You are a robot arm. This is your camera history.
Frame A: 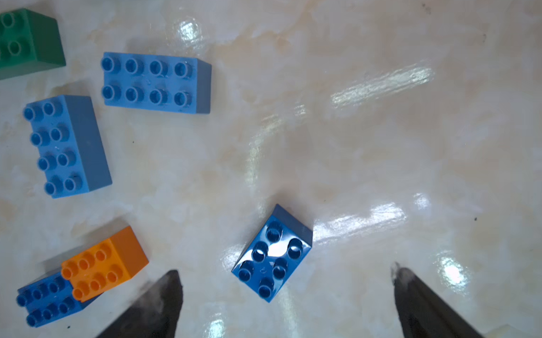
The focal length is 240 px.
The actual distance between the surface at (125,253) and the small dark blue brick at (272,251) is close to 110 mm.
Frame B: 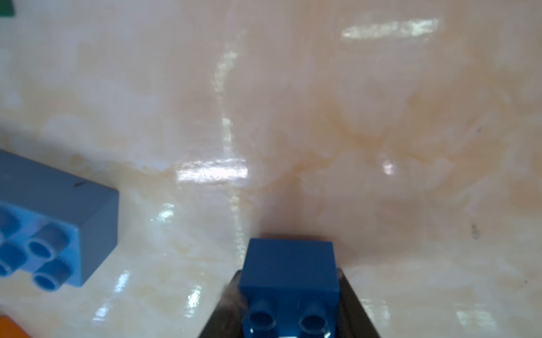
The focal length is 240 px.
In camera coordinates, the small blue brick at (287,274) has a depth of 81 mm.
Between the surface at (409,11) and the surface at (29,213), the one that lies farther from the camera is the surface at (29,213).
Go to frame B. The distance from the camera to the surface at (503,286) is 98 mm.
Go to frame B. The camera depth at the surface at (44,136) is 93 mm.
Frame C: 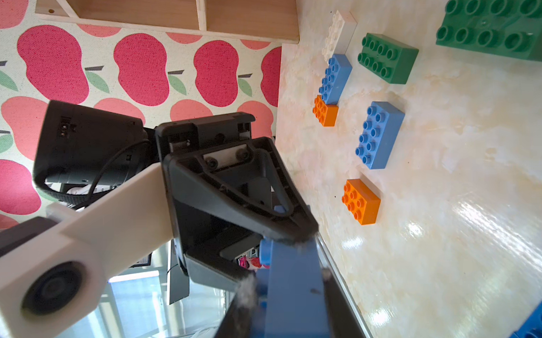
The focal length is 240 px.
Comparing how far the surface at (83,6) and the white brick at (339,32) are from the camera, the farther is the surface at (83,6).
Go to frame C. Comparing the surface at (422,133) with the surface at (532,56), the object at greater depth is the surface at (422,133).
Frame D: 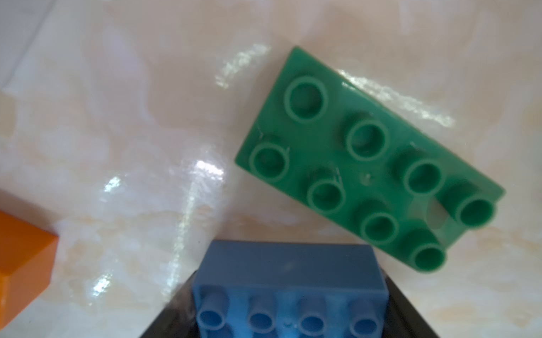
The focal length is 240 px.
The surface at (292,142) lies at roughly 59 mm from the camera.
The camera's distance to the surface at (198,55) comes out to 73 mm.
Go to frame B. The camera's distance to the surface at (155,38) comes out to 70 mm.
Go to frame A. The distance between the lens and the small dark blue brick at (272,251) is 157 mm.
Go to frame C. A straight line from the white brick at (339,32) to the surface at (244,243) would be 287 mm long.
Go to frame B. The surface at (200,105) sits 78 mm from the camera.
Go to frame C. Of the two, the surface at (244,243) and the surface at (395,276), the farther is the surface at (395,276).
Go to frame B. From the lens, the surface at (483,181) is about 78 mm away.
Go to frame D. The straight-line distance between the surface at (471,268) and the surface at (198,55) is 126 mm.
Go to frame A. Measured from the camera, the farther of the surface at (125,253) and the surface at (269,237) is the surface at (125,253).
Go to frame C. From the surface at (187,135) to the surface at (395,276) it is 246 mm.
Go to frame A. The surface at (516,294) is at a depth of 149 mm.
